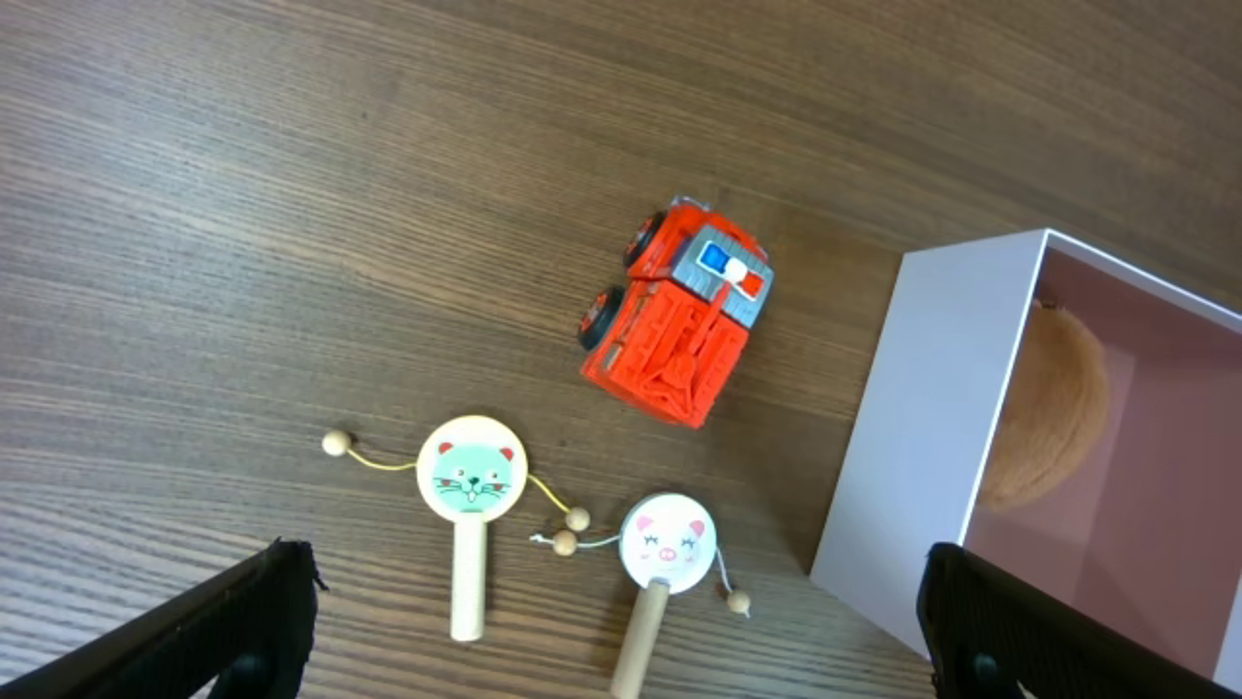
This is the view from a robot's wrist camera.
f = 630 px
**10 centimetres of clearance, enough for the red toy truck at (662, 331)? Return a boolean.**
True

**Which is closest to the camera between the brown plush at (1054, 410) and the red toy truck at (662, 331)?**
The red toy truck is closer to the camera.

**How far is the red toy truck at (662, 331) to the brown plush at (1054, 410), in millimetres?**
Somewhere around 195 millimetres.

